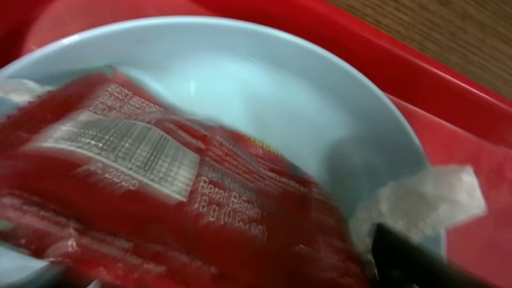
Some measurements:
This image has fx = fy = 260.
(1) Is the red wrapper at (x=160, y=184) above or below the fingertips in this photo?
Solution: above
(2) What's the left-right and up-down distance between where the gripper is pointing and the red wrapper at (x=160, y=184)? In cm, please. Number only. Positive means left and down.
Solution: 2.5, -3.2
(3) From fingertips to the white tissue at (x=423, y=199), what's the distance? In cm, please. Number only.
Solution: 6.0
